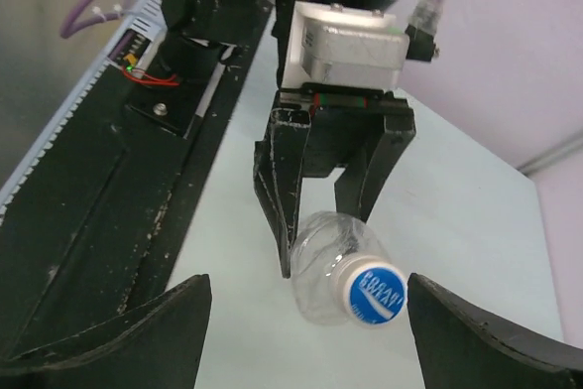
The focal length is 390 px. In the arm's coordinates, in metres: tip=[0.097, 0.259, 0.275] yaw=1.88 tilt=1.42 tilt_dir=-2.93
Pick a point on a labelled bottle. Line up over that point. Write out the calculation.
Labelled bottle: at (344, 278)
Going straight down, the gripper lands at: (154, 377)
Offset right in the image ≈ 0.024 m
Offset up in the image ≈ 0.009 m
Image right, in the arm's axes = (cos(yaw), sin(yaw)) = (cos(1.88), sin(1.88)) = (-0.304, 0.953)
Image up, in the arm's axes = (-sin(yaw), cos(yaw)) = (-0.953, -0.304)
Move = offset right · image right + offset up · image up = 0.024 · (-0.304, 0.953) + 0.009 · (-0.953, -0.304) = (-0.016, 0.020) m
Goal = tip + move = (0.097, 0.259) + (-0.016, 0.020) = (0.081, 0.279) m
Distance to move = √((-0.016)² + 0.020²) = 0.026 m
Lined up already (within 0.02 m)? 0.026 ≥ 0.02, so no
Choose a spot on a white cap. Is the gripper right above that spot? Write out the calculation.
White cap: at (369, 286)
Going straight down, the gripper lands at: (154, 377)
Offset right in the image ≈ 0.030 m
Offset up in the image ≈ 0.004 m
Image right, in the arm's axes = (cos(yaw), sin(yaw)) = (cos(1.88), sin(1.88)) = (-0.304, 0.953)
Image up, in the arm's axes = (-sin(yaw), cos(yaw)) = (-0.953, -0.304)
Move = offset right · image right + offset up · image up = 0.030 · (-0.304, 0.953) + 0.004 · (-0.953, -0.304) = (-0.013, 0.027) m
Goal = tip + move = (0.097, 0.259) + (-0.013, 0.027) = (0.084, 0.286) m
Distance to move = √((-0.013)² + 0.027²) = 0.030 m
Lined up (within 0.02 m)? 0.030 ≥ 0.02, so no
